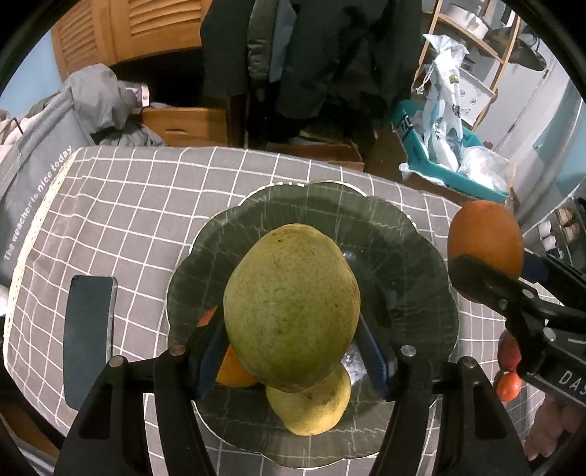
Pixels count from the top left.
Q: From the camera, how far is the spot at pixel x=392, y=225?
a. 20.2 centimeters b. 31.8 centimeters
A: a. 20.2 centimeters
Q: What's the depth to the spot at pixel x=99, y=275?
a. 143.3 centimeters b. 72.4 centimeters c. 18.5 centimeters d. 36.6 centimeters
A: c. 18.5 centimeters
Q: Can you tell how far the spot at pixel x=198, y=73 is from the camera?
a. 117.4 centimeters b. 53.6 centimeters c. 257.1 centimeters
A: b. 53.6 centimeters
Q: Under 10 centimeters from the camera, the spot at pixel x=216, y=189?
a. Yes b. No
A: b. No
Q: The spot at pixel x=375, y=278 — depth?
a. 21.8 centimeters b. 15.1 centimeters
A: a. 21.8 centimeters
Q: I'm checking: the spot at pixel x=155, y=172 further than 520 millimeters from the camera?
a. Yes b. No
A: b. No
